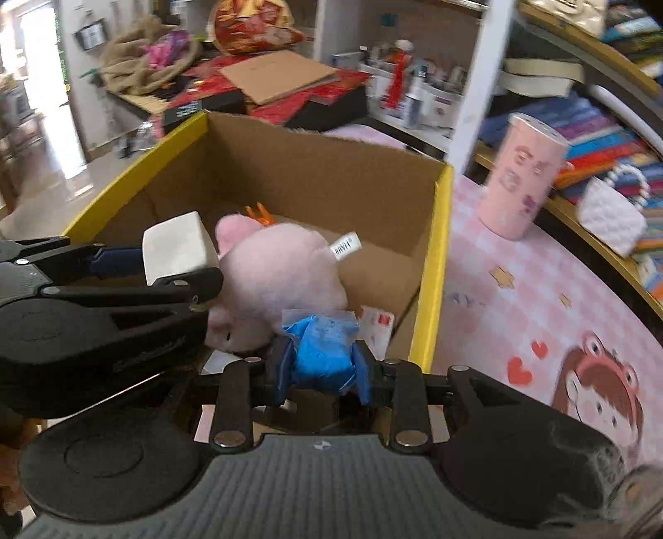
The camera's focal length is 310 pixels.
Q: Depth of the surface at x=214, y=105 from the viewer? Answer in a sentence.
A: Seen from the camera, the surface at x=214, y=105 lies at a depth of 46 cm.
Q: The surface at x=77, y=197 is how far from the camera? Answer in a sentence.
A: The surface at x=77, y=197 appears at a camera distance of 154 cm.
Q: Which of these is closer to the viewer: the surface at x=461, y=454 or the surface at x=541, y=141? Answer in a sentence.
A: Between the surface at x=461, y=454 and the surface at x=541, y=141, the one more in the foreground is the surface at x=461, y=454.
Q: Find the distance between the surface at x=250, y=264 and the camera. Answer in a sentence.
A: From the lens, the surface at x=250, y=264 is about 19 cm away.
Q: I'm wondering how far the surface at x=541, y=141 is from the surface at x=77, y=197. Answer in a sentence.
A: distance from the surface at x=77, y=197 to the surface at x=541, y=141 is roughly 229 cm
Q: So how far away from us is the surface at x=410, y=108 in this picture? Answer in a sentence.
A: From the lens, the surface at x=410, y=108 is about 54 cm away.
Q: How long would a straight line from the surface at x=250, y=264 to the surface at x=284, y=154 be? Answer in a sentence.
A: The 3D distance between the surface at x=250, y=264 and the surface at x=284, y=154 comes to 13 cm.
